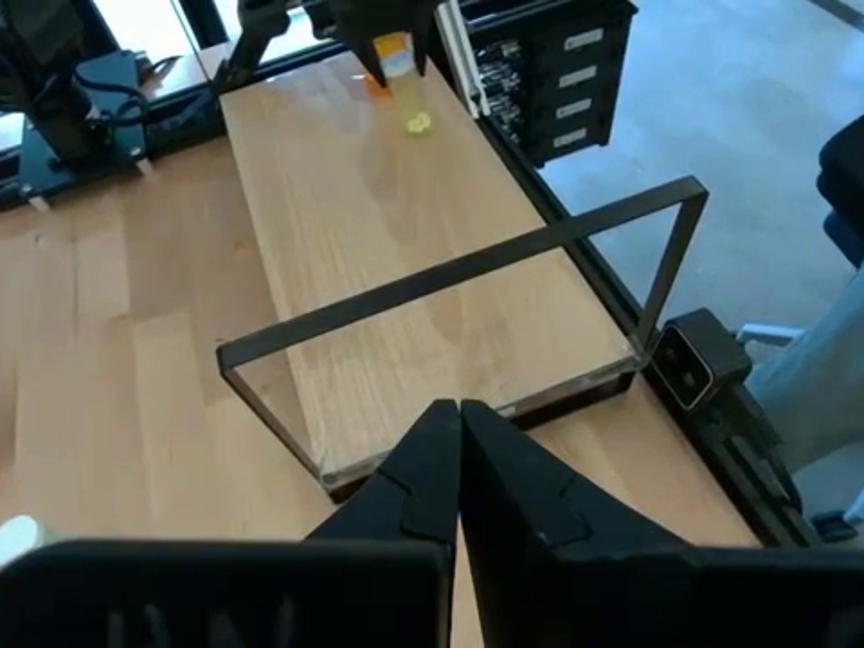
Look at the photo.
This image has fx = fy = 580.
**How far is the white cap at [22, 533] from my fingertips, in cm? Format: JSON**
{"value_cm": 31.1}

